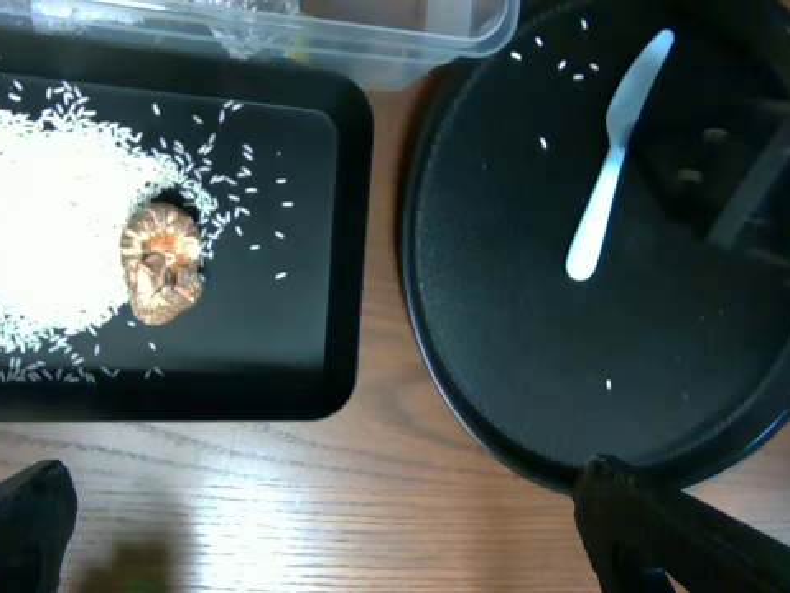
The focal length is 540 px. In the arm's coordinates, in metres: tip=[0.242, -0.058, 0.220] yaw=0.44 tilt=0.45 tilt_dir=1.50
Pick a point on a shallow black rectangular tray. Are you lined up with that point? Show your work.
Shallow black rectangular tray: pixel (259, 351)
Spot straight below the gripper: (236, 326)
Offset right in the image ≈ 0.014 m
Offset up in the image ≈ -0.015 m
Image right, in the arm's axes = (cos(yaw), sin(yaw)) = (cos(0.44), sin(0.44)) = (0.905, 0.426)
Image up, in the arm's axes = (-sin(yaw), cos(yaw)) = (-0.426, 0.905)
Move = offset right · image right + offset up · image up = 0.014 · (0.905, 0.426) + (-0.015) · (-0.426, 0.905) = (0.019, -0.008) m
New position = tip + move = (0.242, -0.058) + (0.019, -0.008) = (0.261, -0.066) m
Distance to move = √(0.019² + (-0.008)²) = 0.021 m
Lined up (within 0.02 m)? 0.021 ≥ 0.02, so no
